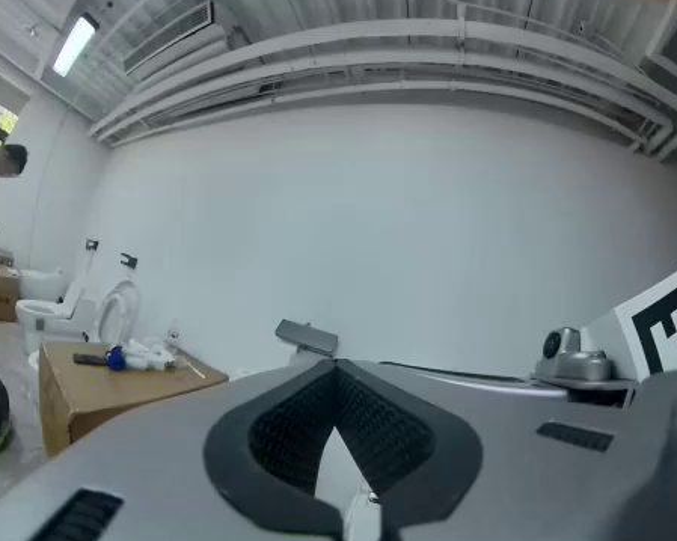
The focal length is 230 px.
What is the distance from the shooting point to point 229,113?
5.250ft

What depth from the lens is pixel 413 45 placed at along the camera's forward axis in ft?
2.85

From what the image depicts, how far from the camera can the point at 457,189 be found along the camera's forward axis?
1.04m

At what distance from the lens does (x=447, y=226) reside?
101.9 cm

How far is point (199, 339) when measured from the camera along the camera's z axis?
48.78 inches

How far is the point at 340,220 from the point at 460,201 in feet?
2.04

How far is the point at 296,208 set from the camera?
1.23 m

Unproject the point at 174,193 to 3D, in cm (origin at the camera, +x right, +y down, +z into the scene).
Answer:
(-137.0, -61.4, 157.6)

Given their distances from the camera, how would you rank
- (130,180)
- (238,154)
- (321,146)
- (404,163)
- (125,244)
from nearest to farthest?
(404,163) < (321,146) < (238,154) < (125,244) < (130,180)

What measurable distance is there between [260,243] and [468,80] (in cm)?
154.7

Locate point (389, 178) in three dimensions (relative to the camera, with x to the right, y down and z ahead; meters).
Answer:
(0.275, -0.485, 1.133)

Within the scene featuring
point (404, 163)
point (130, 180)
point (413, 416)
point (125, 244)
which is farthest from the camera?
point (130, 180)

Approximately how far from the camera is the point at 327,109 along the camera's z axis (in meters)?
1.33

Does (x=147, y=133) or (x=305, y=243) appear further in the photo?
(x=147, y=133)

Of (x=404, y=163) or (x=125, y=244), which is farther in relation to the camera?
(x=125, y=244)

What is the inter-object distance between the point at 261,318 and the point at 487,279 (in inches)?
43.97

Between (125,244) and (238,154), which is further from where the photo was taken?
(125,244)

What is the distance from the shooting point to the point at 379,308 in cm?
103.1

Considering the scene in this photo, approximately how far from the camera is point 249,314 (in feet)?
3.88

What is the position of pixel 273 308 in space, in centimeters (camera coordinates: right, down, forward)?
(-33.3, 19.8, 115.3)

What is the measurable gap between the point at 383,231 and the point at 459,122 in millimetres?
833

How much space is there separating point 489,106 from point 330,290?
147.9 cm

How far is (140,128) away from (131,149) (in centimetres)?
29.9
